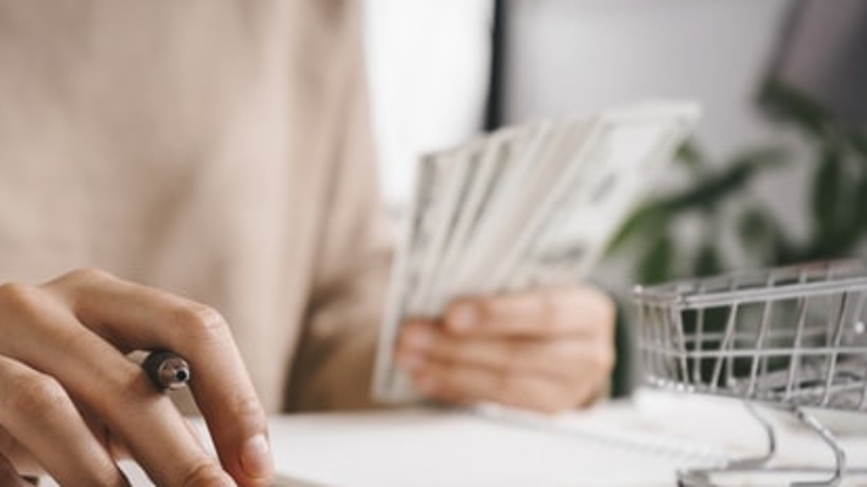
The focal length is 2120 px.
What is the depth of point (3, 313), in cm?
72.1
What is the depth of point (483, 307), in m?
1.18
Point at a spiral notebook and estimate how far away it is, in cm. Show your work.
Location: (477, 462)
Edges: (276, 458), (725, 458)
Size in the image = 725 - 276 = 449 px
Physical size: about 19.8 cm
Depth = focal length * physical size / size in the image = 2120 * 19.8 / 449 = 93.5 cm
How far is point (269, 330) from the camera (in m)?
1.40
